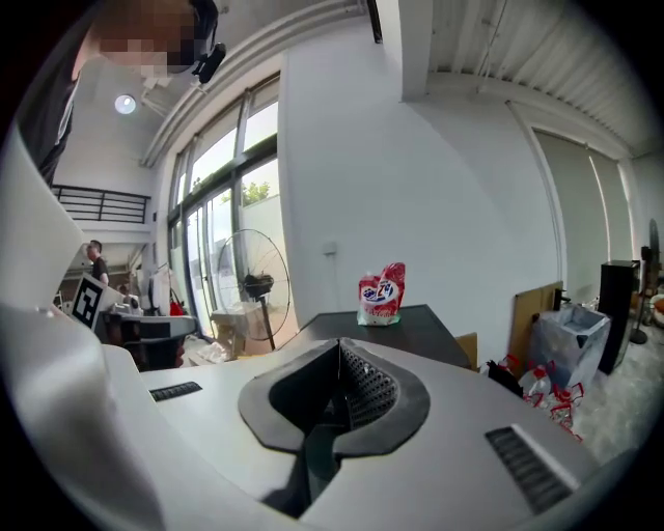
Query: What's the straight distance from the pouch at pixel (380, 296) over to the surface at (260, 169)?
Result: approx. 2069 mm
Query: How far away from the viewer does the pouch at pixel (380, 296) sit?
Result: approx. 588 mm
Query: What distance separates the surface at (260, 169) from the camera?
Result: approx. 1688 mm
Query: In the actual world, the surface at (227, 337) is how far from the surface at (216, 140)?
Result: approx. 3244 mm
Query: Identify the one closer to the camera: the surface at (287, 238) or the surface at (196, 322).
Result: the surface at (287, 238)
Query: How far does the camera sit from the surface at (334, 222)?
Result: approx. 1115 mm
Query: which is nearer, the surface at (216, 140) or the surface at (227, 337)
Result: the surface at (227, 337)
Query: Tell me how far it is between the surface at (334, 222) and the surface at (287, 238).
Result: approx. 407 mm
